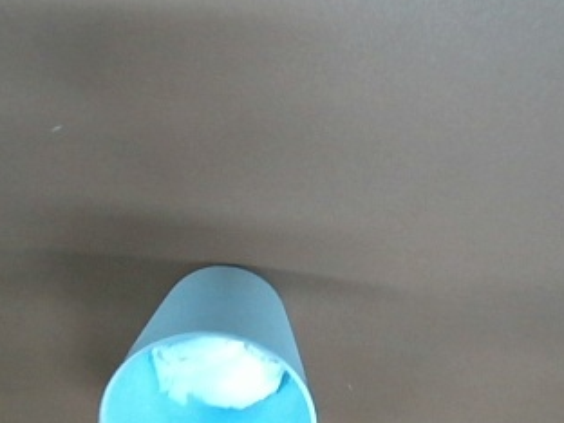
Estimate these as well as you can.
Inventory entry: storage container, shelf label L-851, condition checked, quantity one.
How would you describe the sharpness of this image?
The image is rather soft and blurry, with little fine detail.
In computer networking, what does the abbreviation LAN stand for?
Local area network
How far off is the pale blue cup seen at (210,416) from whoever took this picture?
11.9 inches
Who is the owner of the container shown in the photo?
The photo cannot show that.
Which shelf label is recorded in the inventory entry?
L-851
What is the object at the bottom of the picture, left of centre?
It is a light blue, cup-shaped container with something white inside it.
